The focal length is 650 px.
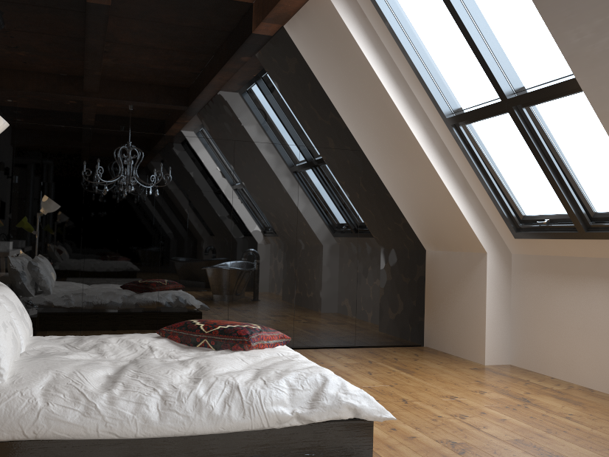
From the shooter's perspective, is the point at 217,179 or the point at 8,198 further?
the point at 217,179

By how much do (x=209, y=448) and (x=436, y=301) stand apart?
418cm

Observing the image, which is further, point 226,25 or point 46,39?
point 226,25

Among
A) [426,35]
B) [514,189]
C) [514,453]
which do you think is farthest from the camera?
[514,189]

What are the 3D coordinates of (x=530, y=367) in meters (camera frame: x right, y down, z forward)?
(1.96, 1.20, 5.70)

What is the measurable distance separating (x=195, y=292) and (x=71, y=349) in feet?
7.73

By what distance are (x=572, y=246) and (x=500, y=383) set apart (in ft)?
3.99

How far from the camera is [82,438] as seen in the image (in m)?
2.75

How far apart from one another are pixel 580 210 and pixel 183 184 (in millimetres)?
3426

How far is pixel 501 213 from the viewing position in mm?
5684

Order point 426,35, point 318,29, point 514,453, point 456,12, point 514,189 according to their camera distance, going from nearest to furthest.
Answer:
point 514,453
point 456,12
point 426,35
point 514,189
point 318,29

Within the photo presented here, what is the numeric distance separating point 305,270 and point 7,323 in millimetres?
3709

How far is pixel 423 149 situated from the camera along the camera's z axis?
5.70 metres

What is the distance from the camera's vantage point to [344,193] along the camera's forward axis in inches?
261

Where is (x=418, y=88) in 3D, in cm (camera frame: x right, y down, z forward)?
(98, -120, 557)

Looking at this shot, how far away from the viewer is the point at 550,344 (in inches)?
216

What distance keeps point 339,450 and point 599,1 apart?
261cm

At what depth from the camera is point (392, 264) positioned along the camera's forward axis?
6.81 m

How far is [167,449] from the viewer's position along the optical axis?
113 inches

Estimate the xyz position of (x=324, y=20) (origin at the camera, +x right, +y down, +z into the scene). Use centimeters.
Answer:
(18, -183, 571)

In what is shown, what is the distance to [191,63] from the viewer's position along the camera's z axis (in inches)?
242

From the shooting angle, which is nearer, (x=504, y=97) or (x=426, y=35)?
(x=504, y=97)

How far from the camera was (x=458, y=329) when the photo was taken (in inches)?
248
